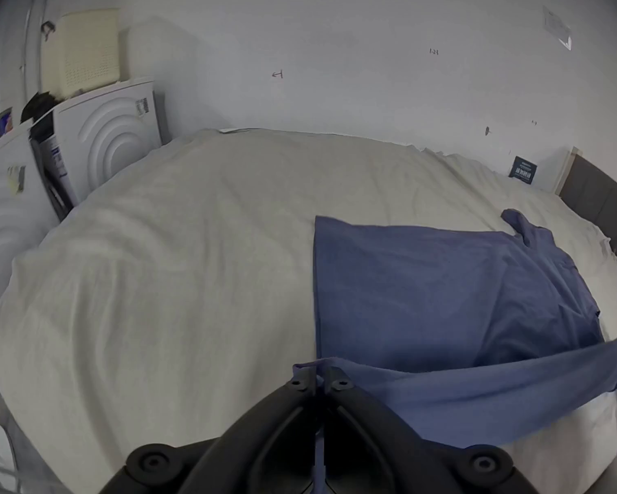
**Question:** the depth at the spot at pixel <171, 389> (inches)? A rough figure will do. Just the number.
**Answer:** 7

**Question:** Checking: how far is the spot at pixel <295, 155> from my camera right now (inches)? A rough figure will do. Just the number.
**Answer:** 25

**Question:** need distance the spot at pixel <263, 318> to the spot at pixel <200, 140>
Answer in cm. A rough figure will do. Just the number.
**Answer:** 82

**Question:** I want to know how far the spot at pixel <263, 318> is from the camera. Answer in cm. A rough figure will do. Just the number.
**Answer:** 24

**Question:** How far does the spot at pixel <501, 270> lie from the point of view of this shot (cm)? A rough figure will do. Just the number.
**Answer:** 29

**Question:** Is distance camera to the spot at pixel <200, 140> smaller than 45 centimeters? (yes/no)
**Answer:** no

